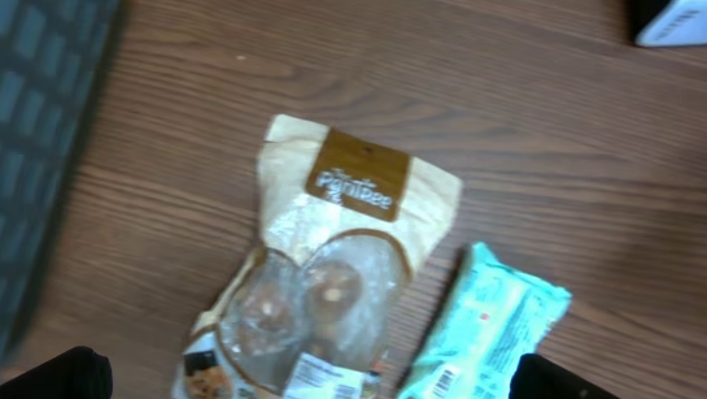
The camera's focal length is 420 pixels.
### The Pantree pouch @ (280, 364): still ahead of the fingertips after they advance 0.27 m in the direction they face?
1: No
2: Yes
1: No

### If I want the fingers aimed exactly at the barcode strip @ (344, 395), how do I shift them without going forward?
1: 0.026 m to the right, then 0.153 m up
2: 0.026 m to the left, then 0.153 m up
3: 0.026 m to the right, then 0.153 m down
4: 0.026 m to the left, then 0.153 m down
3: 0.026 m to the right, then 0.153 m down

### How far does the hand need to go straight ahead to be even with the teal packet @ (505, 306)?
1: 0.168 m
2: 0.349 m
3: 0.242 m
1: 0.168 m

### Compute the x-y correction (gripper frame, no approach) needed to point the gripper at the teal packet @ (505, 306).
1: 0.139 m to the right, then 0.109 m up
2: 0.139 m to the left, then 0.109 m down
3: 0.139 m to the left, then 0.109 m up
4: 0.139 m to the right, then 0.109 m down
4: 0.139 m to the right, then 0.109 m down

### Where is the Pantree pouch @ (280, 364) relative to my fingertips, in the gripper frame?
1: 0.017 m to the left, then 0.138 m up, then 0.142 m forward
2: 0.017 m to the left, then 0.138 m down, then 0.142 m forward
2: 0.017 m to the left, then 0.138 m down, then 0.142 m forward

